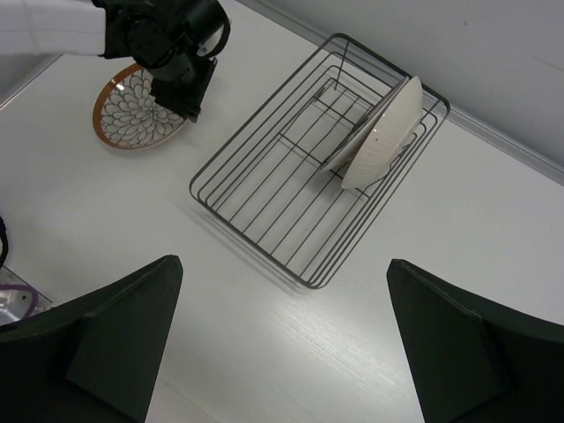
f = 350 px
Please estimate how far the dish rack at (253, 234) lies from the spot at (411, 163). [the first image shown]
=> 334 millimetres
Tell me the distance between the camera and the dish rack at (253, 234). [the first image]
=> 603 millimetres
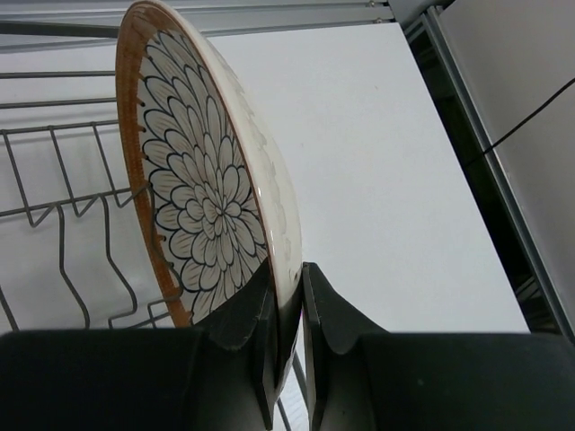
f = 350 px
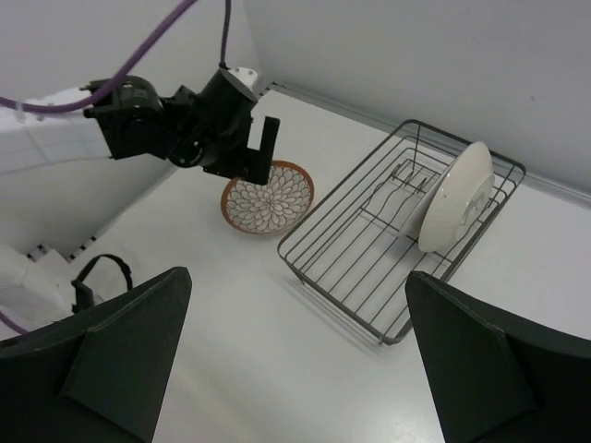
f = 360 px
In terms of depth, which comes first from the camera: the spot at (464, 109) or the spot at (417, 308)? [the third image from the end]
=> the spot at (417, 308)
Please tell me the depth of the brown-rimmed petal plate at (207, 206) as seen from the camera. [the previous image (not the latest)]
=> 203 millimetres
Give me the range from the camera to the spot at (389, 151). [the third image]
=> 845 millimetres
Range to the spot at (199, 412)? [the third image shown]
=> 580 millimetres
